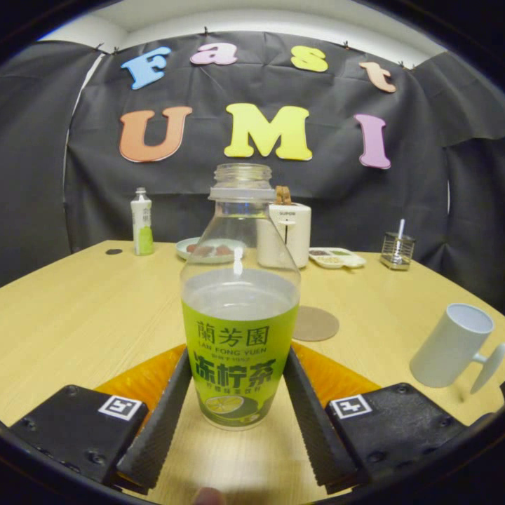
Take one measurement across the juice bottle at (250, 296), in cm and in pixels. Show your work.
Actual span: about 5.3 cm
Edges: (182, 296), (299, 296)
Apparent span = 299 - 182 = 117 px
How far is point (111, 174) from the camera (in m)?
0.72
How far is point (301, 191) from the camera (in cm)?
79.9
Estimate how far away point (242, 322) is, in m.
0.09
